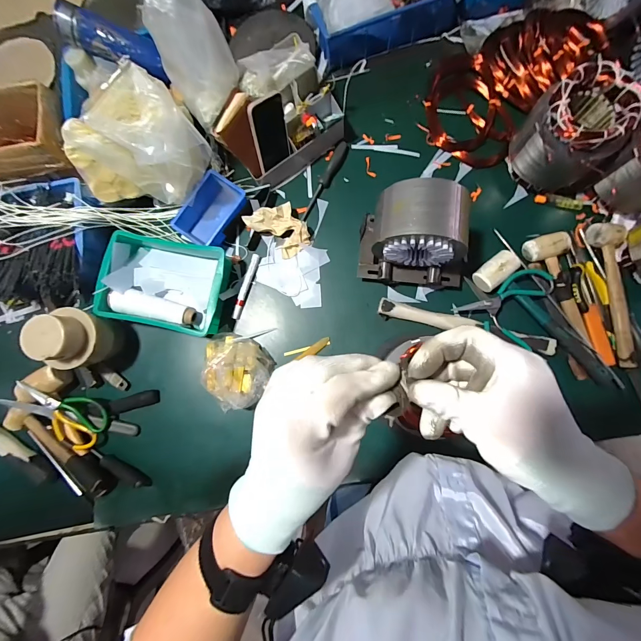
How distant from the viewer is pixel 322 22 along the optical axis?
2.112ft

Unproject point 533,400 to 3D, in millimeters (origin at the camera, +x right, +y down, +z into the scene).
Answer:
(131, 49, 194)

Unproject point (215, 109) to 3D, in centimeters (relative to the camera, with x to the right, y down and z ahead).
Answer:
(-19.2, -38.6, 57.7)

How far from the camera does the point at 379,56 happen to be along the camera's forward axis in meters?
0.72

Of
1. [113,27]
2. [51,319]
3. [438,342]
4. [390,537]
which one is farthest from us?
[113,27]

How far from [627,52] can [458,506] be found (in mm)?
945

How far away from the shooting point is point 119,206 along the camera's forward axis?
2.237 ft

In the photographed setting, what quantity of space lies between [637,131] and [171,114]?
0.77 meters

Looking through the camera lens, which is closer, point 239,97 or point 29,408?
point 239,97

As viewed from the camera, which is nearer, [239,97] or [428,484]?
[428,484]

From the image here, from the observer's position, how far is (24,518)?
639 millimetres

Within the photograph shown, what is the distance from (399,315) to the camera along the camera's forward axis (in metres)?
0.62

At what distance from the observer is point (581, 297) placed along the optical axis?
602mm

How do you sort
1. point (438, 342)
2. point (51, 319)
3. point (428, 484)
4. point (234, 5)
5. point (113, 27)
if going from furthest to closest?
point (234, 5)
point (113, 27)
point (51, 319)
point (428, 484)
point (438, 342)

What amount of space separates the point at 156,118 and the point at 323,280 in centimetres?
40.0

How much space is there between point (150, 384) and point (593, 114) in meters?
0.98

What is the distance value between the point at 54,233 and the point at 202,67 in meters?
0.42

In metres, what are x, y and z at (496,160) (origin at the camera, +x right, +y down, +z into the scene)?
(0.374, -0.339, 0.669)

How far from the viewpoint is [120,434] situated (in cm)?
66.5

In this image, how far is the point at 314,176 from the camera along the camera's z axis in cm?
69.3

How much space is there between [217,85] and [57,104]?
13.93 inches

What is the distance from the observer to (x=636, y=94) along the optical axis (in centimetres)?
49.2

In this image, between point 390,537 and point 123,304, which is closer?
point 390,537
